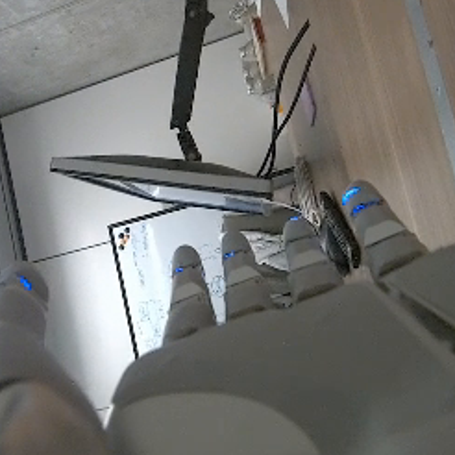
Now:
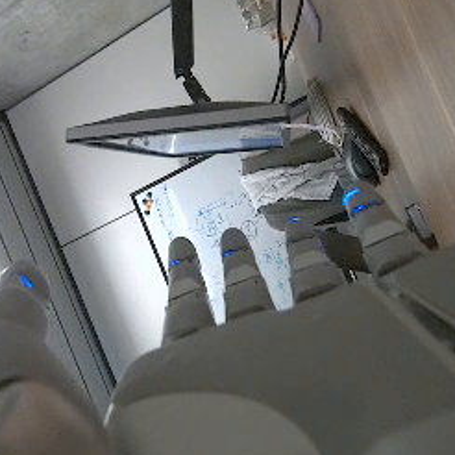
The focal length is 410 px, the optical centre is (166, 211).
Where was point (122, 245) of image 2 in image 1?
[91, 274]
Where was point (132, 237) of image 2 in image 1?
[102, 269]
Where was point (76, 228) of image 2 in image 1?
[48, 247]
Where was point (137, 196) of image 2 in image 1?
[115, 229]
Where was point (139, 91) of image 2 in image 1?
[135, 128]
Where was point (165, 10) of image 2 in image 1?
[173, 58]
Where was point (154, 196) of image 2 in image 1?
[131, 233]
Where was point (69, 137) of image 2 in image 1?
[55, 166]
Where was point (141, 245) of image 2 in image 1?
[110, 278]
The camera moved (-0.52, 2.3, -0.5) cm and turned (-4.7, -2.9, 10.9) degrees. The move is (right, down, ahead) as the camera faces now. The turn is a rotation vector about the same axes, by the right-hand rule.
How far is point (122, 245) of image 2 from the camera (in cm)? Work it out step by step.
Match in image 1: (91, 274)
Lens distortion: small, but non-square pixels can throw off triangulation
Depth: about 252.0 cm
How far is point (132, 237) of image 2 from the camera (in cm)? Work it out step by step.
Match in image 1: (102, 269)
Lens distortion: small
With the camera's turn undone = (102, 269) rotated by (4.7, 2.9, -10.9) degrees = (132, 244)
Disparity in y = 244 - 237 = 7 px, too small to triangulate
Depth: about 250.3 cm
